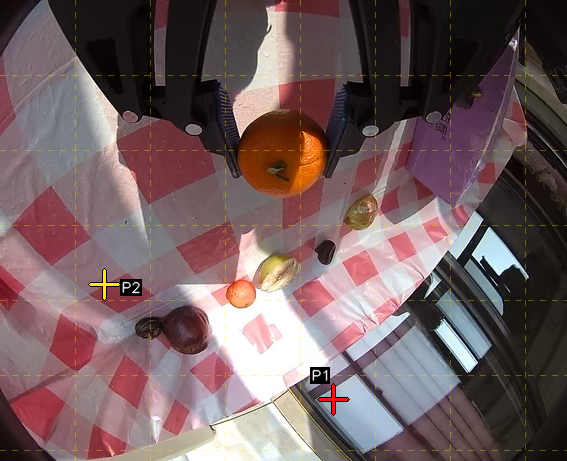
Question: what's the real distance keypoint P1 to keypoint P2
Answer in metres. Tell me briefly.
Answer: I'd say 2.256m.

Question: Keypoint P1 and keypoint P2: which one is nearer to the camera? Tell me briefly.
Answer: I'd say keypoint P2.

